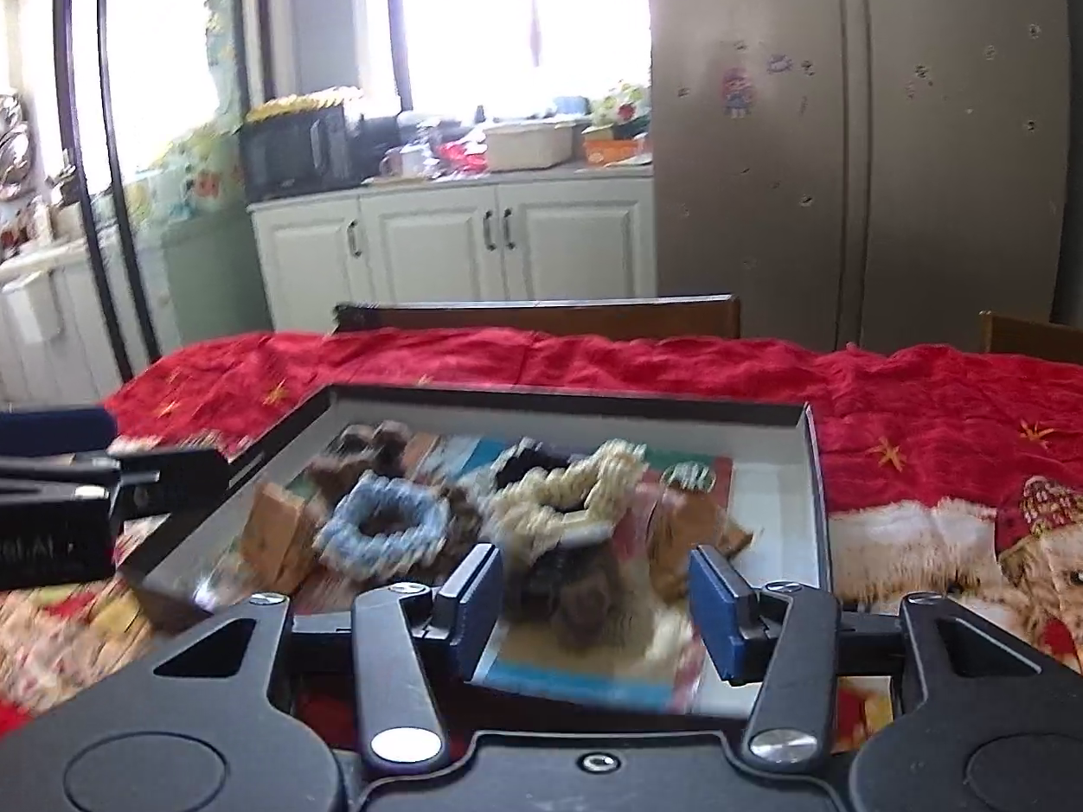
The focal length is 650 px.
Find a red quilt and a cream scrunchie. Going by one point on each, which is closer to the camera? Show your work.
Red quilt: pixel (1008, 483), depth ≈ 32.1 cm
Cream scrunchie: pixel (527, 522), depth ≈ 26.5 cm
Depths: 26.5 < 32.1
Answer: cream scrunchie
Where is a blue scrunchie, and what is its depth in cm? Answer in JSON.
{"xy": [364, 558], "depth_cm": 26.5}
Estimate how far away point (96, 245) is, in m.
1.359
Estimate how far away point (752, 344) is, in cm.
51.3
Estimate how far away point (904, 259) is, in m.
1.202
